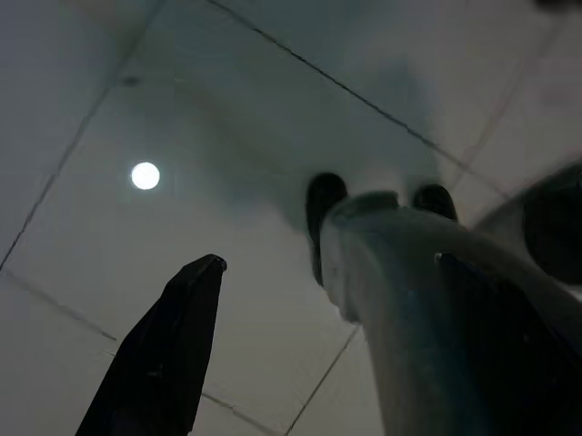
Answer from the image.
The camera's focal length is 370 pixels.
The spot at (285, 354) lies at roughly 62.1 centimetres from the camera.
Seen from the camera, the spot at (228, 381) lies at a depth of 62.1 centimetres.
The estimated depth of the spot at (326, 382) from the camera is 62.9 centimetres.
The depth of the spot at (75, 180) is 57.0 centimetres.
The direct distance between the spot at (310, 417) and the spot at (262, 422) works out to 8.4 centimetres.
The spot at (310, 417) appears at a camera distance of 63.3 centimetres.
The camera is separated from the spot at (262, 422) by 62.8 centimetres.
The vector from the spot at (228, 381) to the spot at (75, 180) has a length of 41.1 centimetres.
